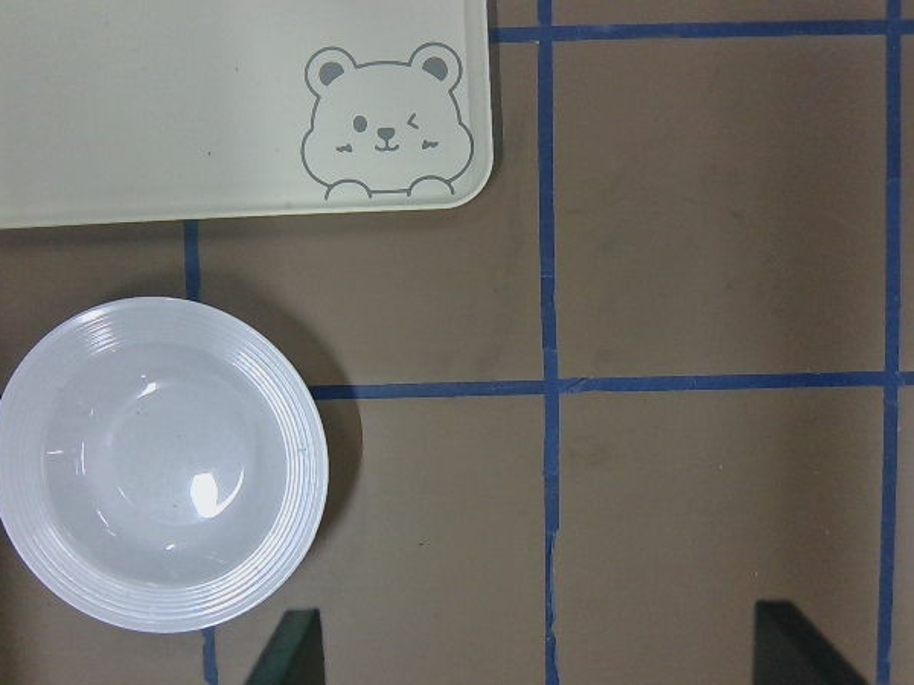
> I want to know how far the plate at 162,463 is from the camera.
19.4 inches.
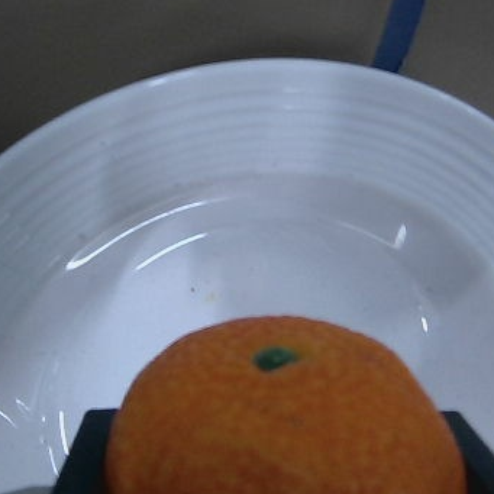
> I want to know how far the plate at 331,190 is from the camera.
7.4 inches.
